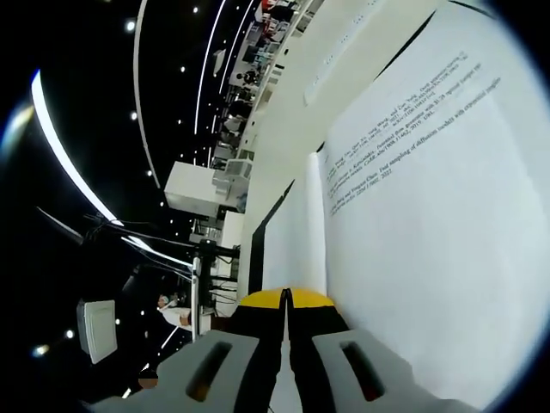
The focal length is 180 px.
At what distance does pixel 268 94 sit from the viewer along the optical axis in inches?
98.59

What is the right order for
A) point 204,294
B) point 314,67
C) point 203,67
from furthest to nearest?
point 203,67 → point 204,294 → point 314,67

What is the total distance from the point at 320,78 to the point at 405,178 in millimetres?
234

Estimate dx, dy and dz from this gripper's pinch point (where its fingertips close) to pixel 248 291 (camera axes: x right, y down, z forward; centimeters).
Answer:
(-7.4, 10.6, 22.2)

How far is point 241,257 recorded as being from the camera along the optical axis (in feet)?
1.691

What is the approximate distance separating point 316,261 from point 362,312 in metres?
0.056

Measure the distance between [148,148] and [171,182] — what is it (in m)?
1.301

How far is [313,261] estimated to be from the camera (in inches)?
4.96

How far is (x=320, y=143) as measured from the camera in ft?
0.588

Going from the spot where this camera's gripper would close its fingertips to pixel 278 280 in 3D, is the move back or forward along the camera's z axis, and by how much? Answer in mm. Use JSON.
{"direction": "forward", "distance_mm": 71}

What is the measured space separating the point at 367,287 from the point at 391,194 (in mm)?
44

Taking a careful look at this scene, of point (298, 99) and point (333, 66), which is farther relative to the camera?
point (298, 99)

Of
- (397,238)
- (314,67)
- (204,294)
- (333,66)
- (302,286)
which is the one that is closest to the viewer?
(397,238)

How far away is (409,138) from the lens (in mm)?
64

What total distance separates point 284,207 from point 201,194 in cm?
422.3

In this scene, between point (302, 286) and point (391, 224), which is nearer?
point (391, 224)

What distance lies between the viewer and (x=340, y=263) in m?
0.094

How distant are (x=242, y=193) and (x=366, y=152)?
3.854 metres

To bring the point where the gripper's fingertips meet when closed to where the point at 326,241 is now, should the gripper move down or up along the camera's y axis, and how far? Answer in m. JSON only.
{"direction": "up", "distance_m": 0.042}

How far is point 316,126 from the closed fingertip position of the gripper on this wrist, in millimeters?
181

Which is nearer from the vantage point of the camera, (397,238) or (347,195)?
(397,238)

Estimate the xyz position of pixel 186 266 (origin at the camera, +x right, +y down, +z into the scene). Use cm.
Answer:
(-27.5, 15.9, 44.9)

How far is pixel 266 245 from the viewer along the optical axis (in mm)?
281

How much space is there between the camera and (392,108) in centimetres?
7.4

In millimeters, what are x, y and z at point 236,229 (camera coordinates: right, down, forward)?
(-509, 209, 1972)

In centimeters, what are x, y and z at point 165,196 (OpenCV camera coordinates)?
(-304.8, -36.1, 401.7)

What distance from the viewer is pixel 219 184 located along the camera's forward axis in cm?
369.6
